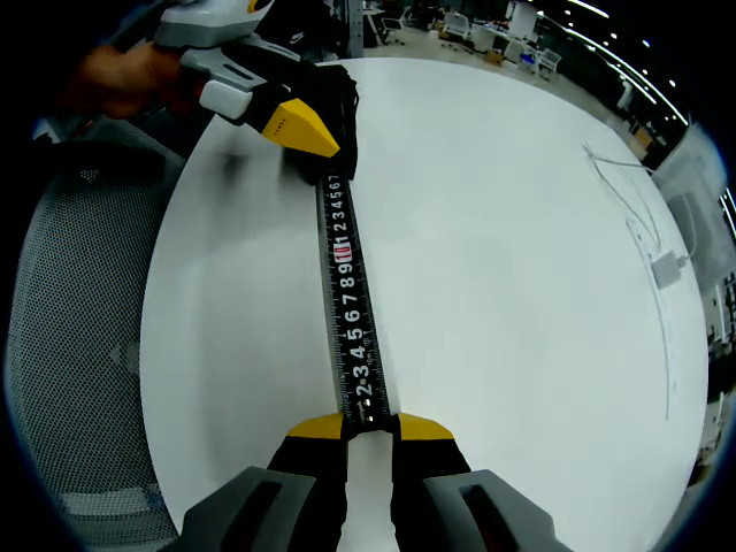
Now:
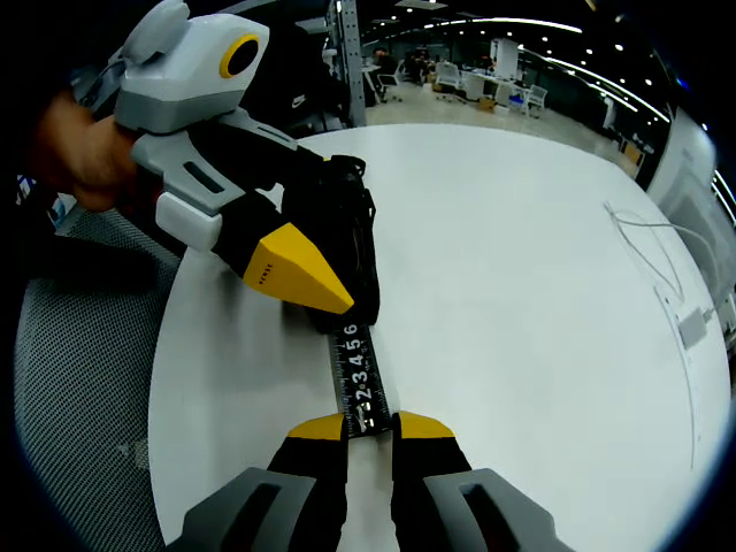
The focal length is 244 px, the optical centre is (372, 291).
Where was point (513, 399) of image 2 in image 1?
[472, 240]
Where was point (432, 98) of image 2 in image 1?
[438, 45]
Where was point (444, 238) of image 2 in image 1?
[419, 128]
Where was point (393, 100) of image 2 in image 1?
[395, 43]
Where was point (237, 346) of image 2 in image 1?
[240, 200]
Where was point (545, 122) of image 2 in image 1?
[556, 86]
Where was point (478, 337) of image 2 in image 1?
[442, 191]
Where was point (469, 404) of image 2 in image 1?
[432, 235]
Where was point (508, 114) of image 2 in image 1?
[517, 70]
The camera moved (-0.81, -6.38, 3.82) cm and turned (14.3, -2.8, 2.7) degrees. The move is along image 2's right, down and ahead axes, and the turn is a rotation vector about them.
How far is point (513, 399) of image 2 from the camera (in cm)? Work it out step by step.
Same point in image 1: (472, 240)
Lens distortion: too large to triangulate
Depth by eye ≈ 11.7 cm
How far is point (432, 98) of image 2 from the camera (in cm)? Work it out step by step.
Same point in image 1: (438, 45)
Lens distortion: too large to triangulate
Depth by eye ≈ 283.6 cm
